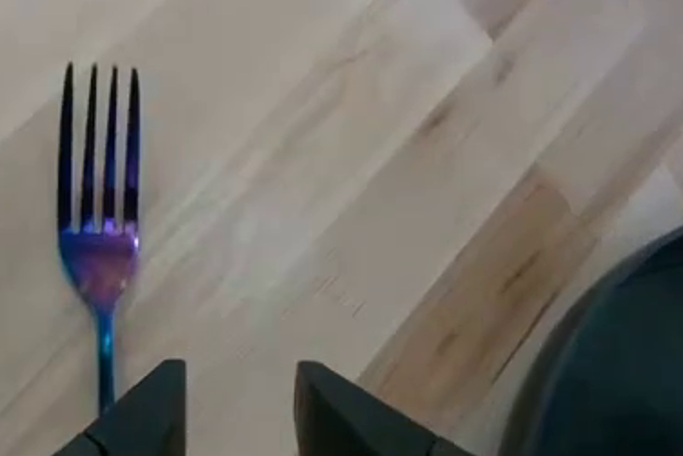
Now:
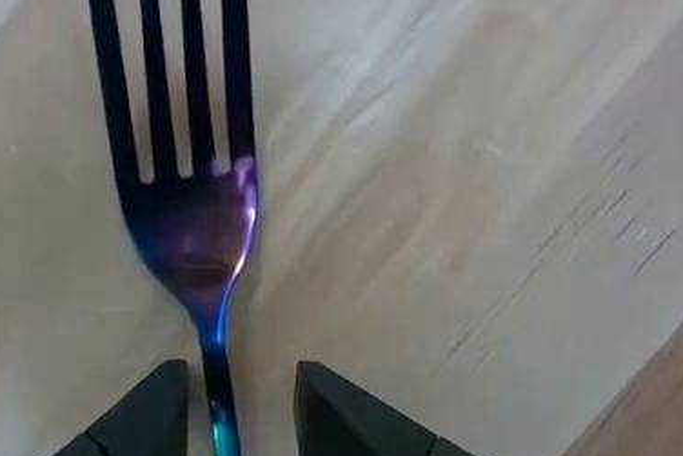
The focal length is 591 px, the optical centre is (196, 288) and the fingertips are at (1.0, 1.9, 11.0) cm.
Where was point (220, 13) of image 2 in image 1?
[125, 139]
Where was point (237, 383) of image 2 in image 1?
[115, 361]
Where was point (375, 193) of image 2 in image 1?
[201, 258]
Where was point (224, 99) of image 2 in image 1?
[123, 189]
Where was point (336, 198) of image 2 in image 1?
[180, 258]
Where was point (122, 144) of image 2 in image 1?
[64, 208]
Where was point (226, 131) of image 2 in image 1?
[122, 209]
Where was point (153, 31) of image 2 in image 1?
[89, 150]
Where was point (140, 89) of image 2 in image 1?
[77, 181]
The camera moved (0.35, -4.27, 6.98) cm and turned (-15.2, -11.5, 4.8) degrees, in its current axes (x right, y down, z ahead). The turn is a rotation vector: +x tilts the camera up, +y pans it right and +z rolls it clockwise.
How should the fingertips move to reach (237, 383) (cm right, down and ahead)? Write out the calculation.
Same point in image 1: (115, 361)
Lens distortion: small
With the camera's turn undone = (115, 361) rotated by (15.2, 11.5, -4.8) degrees = (234, 204)
Parallax in y = 204 - 383 = -179 px
Pixels from centre = 204 - 288 = -84 px
Depth = (focal length * move down - pixels from centre * move ahead) / parallax = (591 * (-4.27) - (-84) * 6.98) / (-179) = (-2523.57 - (-586.32)) / (-179) = -1937.25 / (-179) = 10.8 cm
Right of the camera = (x - centre x) * depth / focal length = (237 - 196) * 10.8 / 591 = 0.7 cm
Down from the camera = (y - centre y) * depth / focal length = (383 - 288) * 10.8 / 591 = 1.7 cm
Offset = (right, down, depth) - fingertips = (0.7, 1.7, 10.8) - (1.0, 1.9, 11.0) = (-0.3, -0.2, -0.2) cm
Between the fingers? yes
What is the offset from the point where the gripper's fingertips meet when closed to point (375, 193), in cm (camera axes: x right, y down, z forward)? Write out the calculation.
Same point in image 1: (201, 258)
Lens distortion: small
With the camera's turn undone = (201, 258) rotated by (15.2, 11.5, -4.8) degrees = (316, 86)
Parallax in y = 86 - 193 = -107 px
Pixels from centre = 86 - 288 = -202 px
Depth = (focal length * move down - pixels from centre * move ahead) / parallax = (591 * (-4.27) - (-202) * 6.98) / (-107) = (-2523.57 - (-1409.96)) / (-107) = -1113.61 / (-107) = 10.4 cm
Right of the camera = (x - centre x) * depth / focal length = (375 - 196) * 10.4 / 591 = 3.1 cm
Down from the camera = (y - centre y) * depth / focal length = (193 - 288) * 10.4 / 591 = -1.7 cm
Offset = (right, down, depth) - fingertips = (3.1, -1.7, 10.4) - (1.0, 1.9, 11.0) = (2.1, -3.6, -0.6) cm
Between the fingers? no
